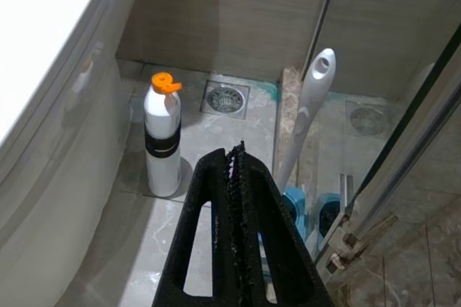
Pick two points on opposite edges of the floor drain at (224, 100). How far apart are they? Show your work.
Actual span: about 7.8 cm
Opposite edges: (206, 100), (243, 100)
Apparent span = 243 - 206 = 37 px
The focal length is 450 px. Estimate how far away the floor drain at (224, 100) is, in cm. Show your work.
Depth = focal length * actual span / apparent span = 450 * 7.8 / 37 = 94.9 cm
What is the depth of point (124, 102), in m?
0.841
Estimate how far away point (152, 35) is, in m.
0.922
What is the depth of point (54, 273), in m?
0.660
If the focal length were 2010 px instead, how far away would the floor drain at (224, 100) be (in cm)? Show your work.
Depth = focal length * actual span / apparent span = 2010 * 7.8 / 37 = 423.7 cm
